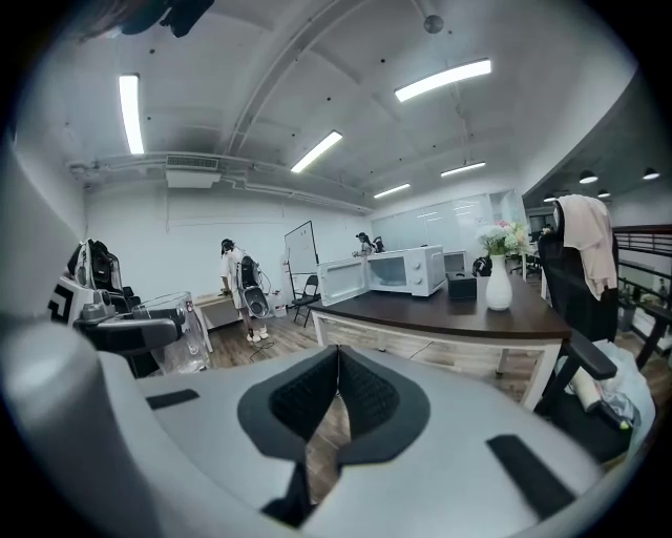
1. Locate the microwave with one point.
column 395, row 272
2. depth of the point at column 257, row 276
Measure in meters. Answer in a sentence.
Measured from the camera, the point at column 257, row 276 is 2.20 meters away.
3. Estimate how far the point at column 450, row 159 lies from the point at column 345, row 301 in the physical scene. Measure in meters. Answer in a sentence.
Measured point to point, the point at column 345, row 301 and the point at column 450, row 159 are 6.05 meters apart.
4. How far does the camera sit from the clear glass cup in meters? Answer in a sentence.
There isn't a clear glass cup in this view.
